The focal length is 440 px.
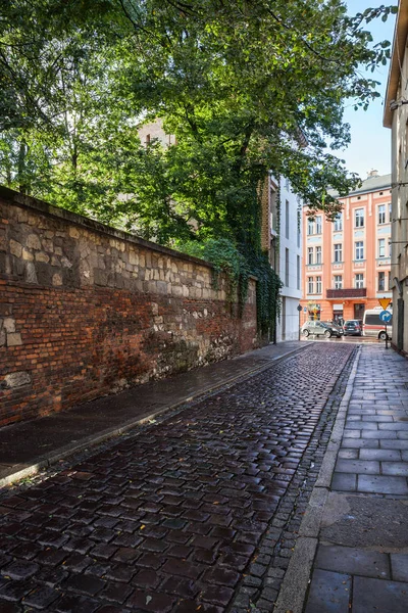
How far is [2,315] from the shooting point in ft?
19.4

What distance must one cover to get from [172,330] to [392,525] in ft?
27.9

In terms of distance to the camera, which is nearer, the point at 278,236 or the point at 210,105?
the point at 210,105

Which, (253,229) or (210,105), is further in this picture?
(253,229)

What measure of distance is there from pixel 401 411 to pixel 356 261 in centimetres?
4722

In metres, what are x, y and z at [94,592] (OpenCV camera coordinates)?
(-0.64, 1.67, 2.58)

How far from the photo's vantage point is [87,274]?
25.8 ft

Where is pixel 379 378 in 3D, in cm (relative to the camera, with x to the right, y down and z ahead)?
(457, 187, 1147)

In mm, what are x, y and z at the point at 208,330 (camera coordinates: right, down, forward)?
(149, 778, 14352)

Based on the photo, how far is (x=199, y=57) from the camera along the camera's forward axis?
11.5 metres

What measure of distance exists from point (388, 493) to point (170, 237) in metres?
16.8

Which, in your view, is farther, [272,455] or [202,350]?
[202,350]

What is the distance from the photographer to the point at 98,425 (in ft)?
20.5

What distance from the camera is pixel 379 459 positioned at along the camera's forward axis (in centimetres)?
500

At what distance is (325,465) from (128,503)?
219 centimetres

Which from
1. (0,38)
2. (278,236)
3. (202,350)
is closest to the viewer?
(0,38)

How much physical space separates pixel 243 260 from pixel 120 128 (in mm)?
8468

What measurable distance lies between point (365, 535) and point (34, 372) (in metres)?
4.96

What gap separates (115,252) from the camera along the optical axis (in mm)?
8875

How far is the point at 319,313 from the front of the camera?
54656 mm

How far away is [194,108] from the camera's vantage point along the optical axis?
19.1 metres

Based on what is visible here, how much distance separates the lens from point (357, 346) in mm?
25031

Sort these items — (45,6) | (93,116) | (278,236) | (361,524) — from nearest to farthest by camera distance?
1. (361,524)
2. (45,6)
3. (93,116)
4. (278,236)
